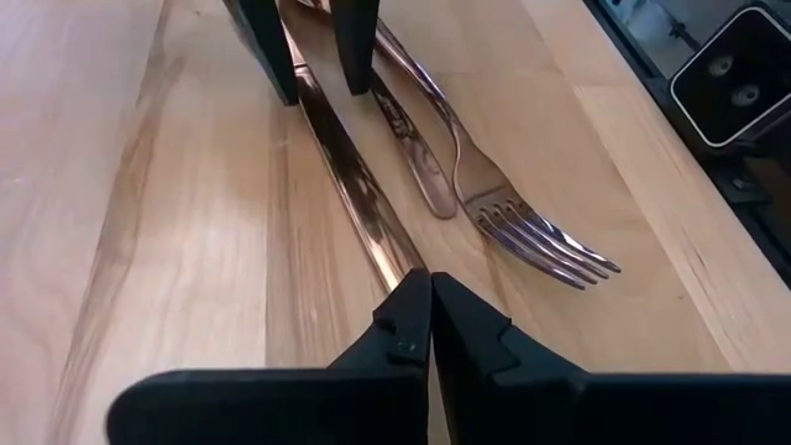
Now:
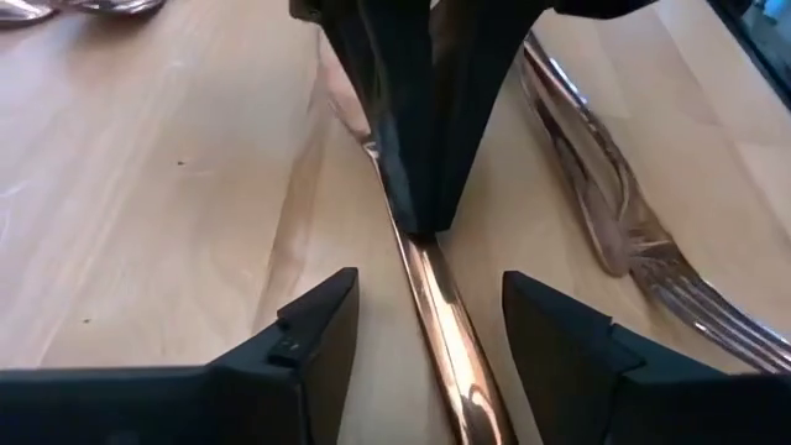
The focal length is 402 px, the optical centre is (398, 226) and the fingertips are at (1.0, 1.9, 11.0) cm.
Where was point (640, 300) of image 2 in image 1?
[479, 242]
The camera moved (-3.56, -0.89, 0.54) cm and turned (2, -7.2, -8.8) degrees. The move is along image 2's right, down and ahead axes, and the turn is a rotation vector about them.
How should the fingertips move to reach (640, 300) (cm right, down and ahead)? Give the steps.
In image 1: (479, 242)
Lens distortion: small
Corrected for the turn = (479, 242) rotated by (-2, 7.2, 8.8) degrees = (529, 273)
Parallax in x = 529 - 640 = -111 px
Pixels from centre = 529 - 398 = 131 px
Depth = (focal length * move right - pixels from centre * move ahead) / parallax = (402 * (-3.56) - 131 * 0.54) / (-111) = (-1431.12 - 70.74) / (-111) = -1501.86 / (-111) = 13.5 cm
Right of the camera = (x - centre x) * depth / focal length = (640 - 398) * 13.5 / 402 = 8.1 cm
Down from the camera = (y - centre y) * depth / focal length = (300 - 226) * 13.5 / 402 = 2.5 cm
From the fingertips = (right, down, depth) - fingertips = (8.1, 2.5, 13.5) - (1.0, 1.9, 11.0) = (7.1, 0.6, 2.5) cm
Between the fingers? no
